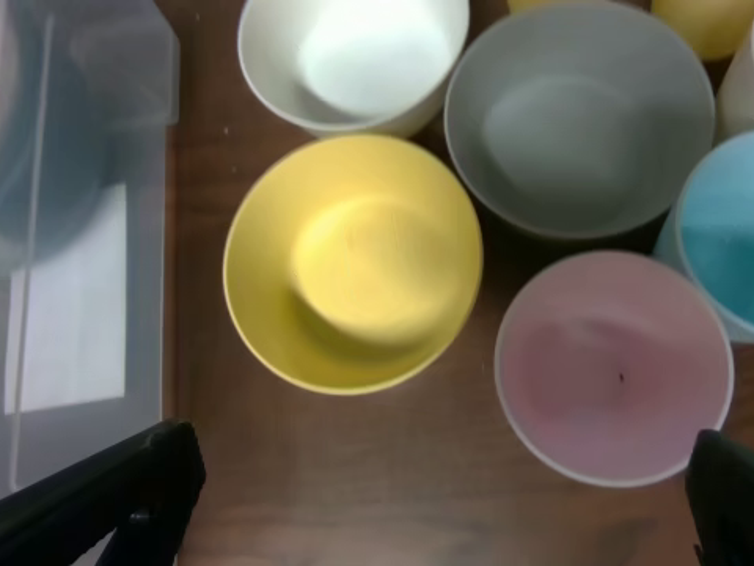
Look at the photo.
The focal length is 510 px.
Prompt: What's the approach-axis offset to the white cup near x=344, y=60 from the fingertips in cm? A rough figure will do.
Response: I'd say 26 cm.

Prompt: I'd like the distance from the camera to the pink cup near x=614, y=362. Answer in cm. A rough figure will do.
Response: Close to 24 cm.

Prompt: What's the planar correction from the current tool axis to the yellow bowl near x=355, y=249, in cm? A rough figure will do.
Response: The gripper should go 4 cm left and 3 cm down.

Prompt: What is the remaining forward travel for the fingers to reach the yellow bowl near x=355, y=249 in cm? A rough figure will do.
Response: 18 cm along the approach axis.

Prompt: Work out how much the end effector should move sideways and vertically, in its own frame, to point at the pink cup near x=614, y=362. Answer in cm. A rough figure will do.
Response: To line the gripper up with the pink cup near x=614, y=362 in its own frame, it should move 8 cm right and 7 cm down.

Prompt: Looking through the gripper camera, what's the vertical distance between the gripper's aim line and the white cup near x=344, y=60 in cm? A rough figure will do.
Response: 6 cm up relative to the gripper axis.

